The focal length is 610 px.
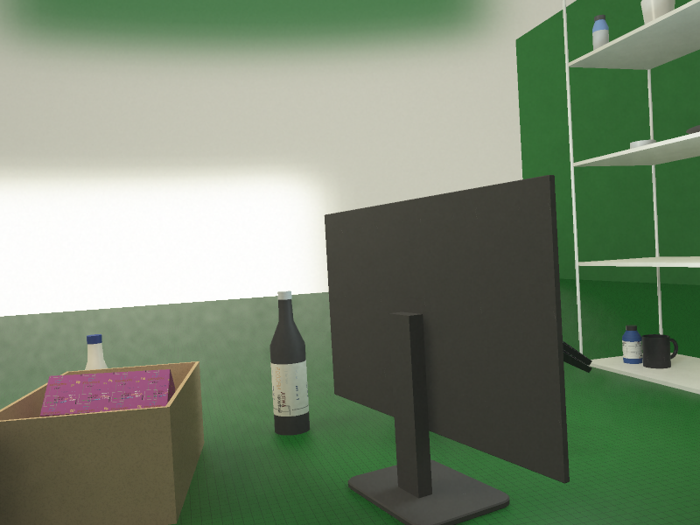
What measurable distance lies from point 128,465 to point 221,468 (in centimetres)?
25.8

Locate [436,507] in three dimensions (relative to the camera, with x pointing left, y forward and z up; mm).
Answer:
(-122, 860, -347)

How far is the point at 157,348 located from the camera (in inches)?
104.52

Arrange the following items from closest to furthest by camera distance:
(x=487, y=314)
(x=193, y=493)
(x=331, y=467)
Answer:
1. (x=487, y=314)
2. (x=193, y=493)
3. (x=331, y=467)

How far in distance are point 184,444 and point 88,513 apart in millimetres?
173

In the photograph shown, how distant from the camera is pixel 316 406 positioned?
4.927ft

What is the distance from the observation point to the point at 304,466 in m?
1.081

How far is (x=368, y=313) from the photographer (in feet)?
3.417

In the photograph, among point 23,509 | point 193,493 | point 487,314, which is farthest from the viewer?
point 193,493

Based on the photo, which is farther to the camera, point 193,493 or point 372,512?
point 193,493

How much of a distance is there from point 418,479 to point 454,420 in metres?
0.116

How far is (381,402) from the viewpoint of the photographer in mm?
1023

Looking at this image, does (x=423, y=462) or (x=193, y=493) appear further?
(x=193, y=493)

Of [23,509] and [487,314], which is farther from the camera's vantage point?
[23,509]

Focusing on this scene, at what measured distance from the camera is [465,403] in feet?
2.718

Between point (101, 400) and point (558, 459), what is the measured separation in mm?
706

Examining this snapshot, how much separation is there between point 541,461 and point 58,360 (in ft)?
7.487

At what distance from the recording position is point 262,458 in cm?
113.5

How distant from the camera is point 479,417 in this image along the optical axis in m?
0.805

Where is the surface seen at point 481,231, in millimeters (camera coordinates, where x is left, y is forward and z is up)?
(-169, 779, 40)

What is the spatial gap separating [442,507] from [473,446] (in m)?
0.113

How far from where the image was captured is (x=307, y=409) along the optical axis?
1299 mm

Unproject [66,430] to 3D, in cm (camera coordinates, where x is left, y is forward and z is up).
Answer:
(40.0, 85.4, -23.6)
